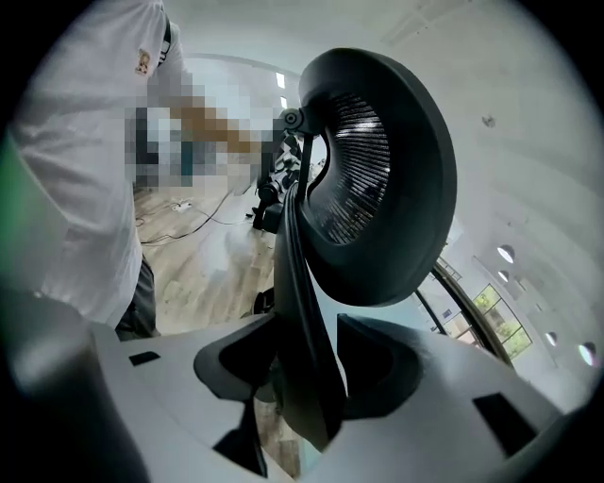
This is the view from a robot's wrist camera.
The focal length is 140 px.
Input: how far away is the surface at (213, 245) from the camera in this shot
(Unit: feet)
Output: approx. 5.1 feet
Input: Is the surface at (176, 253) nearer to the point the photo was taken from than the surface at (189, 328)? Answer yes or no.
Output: no
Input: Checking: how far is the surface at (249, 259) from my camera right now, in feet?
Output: approx. 5.5 feet
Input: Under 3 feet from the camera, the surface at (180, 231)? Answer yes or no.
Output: no
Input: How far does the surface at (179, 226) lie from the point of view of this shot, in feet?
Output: approx. 4.8 feet
